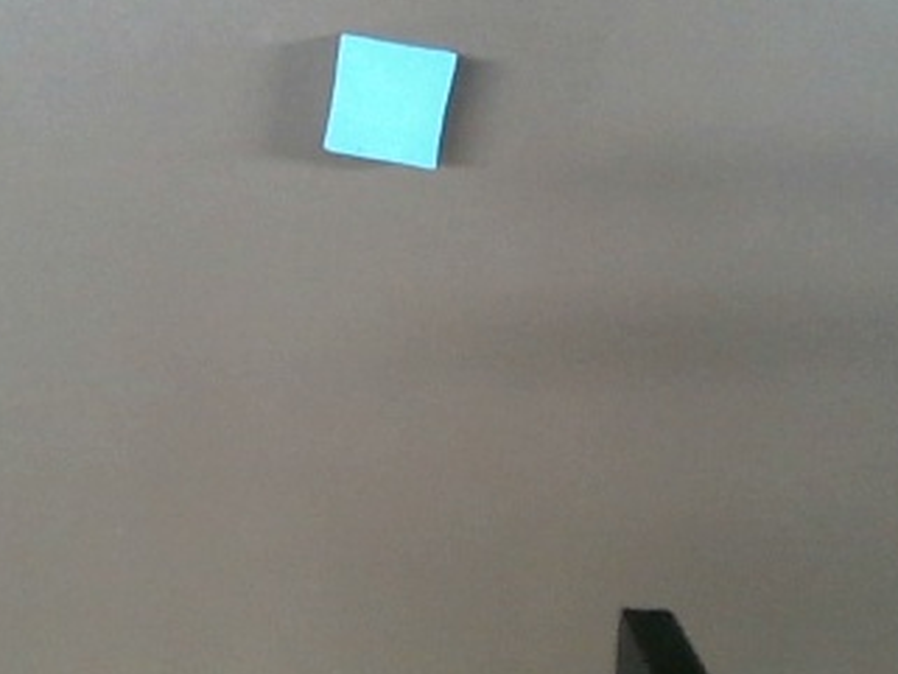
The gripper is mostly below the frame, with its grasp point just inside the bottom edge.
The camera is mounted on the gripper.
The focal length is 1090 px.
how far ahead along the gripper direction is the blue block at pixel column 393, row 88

39.8 centimetres.

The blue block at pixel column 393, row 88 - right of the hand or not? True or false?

True.

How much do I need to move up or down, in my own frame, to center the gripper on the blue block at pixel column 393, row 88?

Up: 11.5 centimetres.

